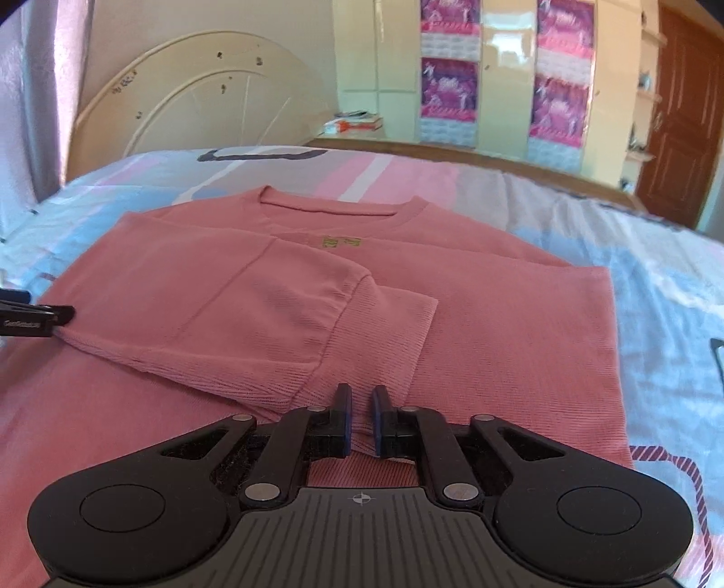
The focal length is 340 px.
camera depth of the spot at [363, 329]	19.7 centimeters
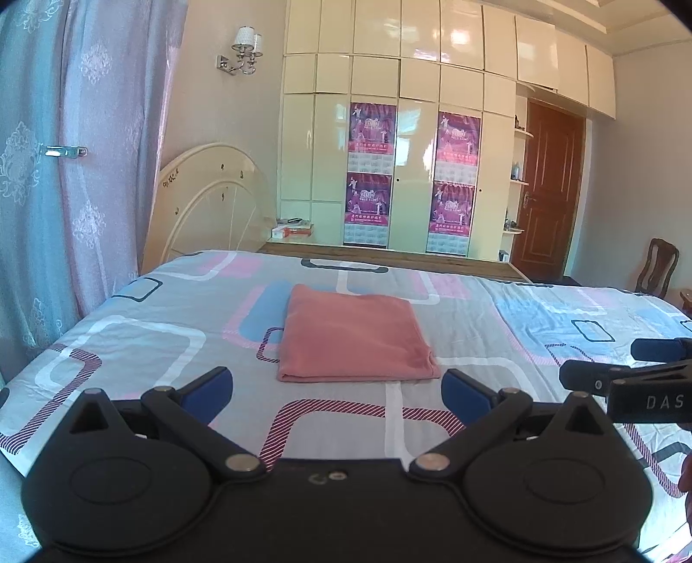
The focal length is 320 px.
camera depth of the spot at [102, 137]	51.8 centimeters
